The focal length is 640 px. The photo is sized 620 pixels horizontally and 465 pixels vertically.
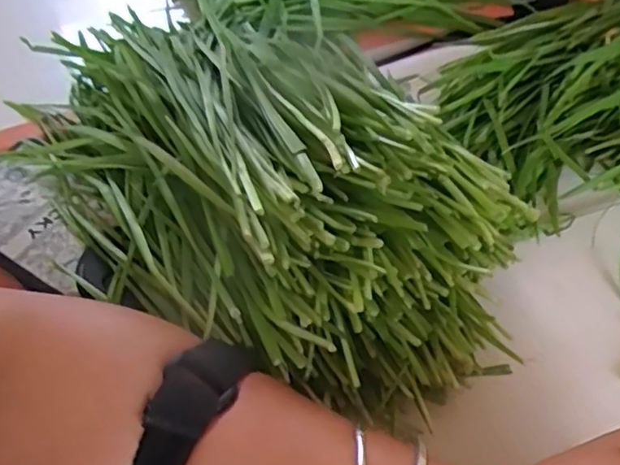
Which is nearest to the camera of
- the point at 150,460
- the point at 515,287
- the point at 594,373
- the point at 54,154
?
the point at 150,460

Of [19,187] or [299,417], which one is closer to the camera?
[299,417]

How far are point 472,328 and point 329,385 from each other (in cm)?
7.6

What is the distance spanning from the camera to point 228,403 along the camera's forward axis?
0.777 ft

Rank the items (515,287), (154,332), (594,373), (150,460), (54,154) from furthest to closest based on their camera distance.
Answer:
(54,154), (515,287), (594,373), (154,332), (150,460)

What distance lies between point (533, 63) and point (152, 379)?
32.4cm

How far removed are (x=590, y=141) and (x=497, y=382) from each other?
0.191 m

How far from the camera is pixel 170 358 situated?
24.4cm

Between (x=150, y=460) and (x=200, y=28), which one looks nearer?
(x=150, y=460)

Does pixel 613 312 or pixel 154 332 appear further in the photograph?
pixel 613 312

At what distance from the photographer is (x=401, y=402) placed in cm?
29.9

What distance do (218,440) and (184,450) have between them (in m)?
0.012

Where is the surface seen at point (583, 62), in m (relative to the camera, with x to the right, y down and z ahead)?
(0.176, -0.109, 0.412)

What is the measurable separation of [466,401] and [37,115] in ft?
1.075

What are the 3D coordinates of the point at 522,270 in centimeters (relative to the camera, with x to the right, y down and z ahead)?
(12.4, 2.2, 36.8)

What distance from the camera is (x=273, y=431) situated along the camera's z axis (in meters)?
0.234

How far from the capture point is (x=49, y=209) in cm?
37.5

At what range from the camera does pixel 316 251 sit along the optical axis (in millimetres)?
283

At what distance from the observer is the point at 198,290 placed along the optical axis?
32.3cm

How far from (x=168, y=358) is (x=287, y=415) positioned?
51 mm

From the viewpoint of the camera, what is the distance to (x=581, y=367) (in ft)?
1.077

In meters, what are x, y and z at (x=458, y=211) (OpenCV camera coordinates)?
(0.070, -0.010, 0.298)

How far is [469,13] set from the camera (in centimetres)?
57.9
